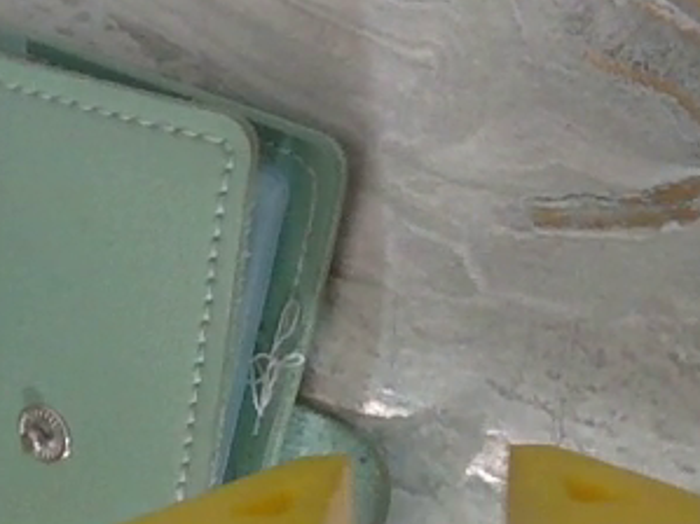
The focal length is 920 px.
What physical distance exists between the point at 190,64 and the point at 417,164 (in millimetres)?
38

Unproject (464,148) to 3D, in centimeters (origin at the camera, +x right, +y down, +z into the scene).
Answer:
(1.6, -1.6, 12.4)

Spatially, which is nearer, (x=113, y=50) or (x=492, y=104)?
(x=492, y=104)

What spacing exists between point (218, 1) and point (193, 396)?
0.185ft

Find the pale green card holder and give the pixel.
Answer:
[43,265]

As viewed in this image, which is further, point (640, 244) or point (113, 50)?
point (113, 50)

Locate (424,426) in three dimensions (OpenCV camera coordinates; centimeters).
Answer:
(1.1, 2.4, 13.6)

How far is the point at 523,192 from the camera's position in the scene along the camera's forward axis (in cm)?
12.2

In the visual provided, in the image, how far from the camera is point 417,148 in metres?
0.126

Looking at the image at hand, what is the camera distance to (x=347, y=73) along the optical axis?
5.03 inches

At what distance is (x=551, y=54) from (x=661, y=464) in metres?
0.057

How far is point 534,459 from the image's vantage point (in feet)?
0.290

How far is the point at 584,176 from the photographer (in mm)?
119

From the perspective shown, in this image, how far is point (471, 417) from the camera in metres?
0.133

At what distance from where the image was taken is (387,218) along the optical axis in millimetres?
131

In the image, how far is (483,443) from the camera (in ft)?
0.436
